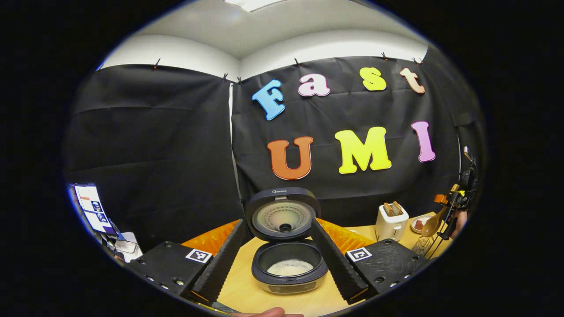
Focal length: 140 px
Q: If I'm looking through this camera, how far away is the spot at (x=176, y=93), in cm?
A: 62.2
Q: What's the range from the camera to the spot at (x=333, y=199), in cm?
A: 76.1
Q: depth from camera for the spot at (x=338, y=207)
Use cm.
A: 74.0
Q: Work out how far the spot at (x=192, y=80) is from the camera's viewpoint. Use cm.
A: 71.2
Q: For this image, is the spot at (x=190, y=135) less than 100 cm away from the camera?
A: yes
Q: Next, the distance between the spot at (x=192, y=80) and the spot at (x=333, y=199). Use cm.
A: 132.1
